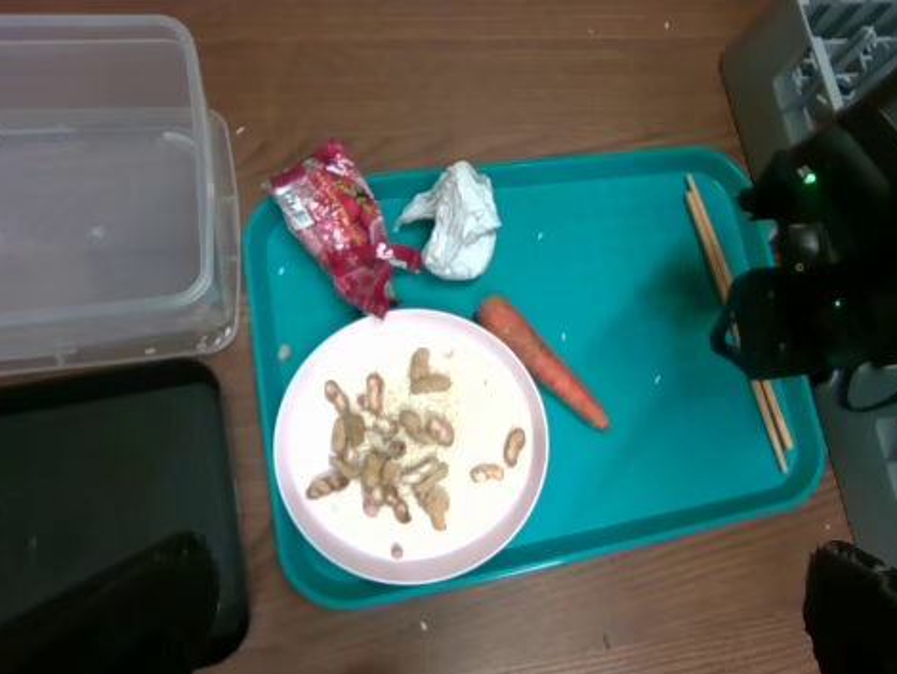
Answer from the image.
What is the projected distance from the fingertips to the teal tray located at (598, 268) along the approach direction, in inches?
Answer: The fingertips would come level with the teal tray located at (598, 268) after a forward move of 16.0 inches.
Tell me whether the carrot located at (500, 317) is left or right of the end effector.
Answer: To grasp the carrot located at (500, 317), the jaws have to slide left.
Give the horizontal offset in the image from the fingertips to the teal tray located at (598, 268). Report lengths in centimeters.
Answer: The TCP must translate sideways to align with the teal tray located at (598, 268), by 6.7 centimeters to the right.
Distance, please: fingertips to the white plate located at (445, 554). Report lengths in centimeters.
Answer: The separation between the fingertips and the white plate located at (445, 554) measures 35.4 centimeters.
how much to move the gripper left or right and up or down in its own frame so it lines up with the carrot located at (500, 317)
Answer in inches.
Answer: Aligning the claw with the carrot located at (500, 317) in the gripper's own frame takes 0.4 inches to the left and 4.2 inches down.
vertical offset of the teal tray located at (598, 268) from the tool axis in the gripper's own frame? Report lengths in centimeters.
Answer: For the arm to point straight at the teal tray located at (598, 268), its up/down shift in the gripper frame is 9.2 centimeters down.
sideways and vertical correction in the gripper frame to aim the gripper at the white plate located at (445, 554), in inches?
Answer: The in-plane displacement from the gripper axis to the white plate located at (445, 554) amounts to 1.9 inches to the left and 9.7 inches down.
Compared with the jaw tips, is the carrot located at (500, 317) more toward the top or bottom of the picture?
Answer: The carrot located at (500, 317) is closer to the top edge than the jaw tips.
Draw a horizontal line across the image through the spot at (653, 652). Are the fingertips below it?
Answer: No.
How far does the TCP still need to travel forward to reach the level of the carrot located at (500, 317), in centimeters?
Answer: The fingertips would come level with the carrot located at (500, 317) after a forward move of 34.1 centimeters.
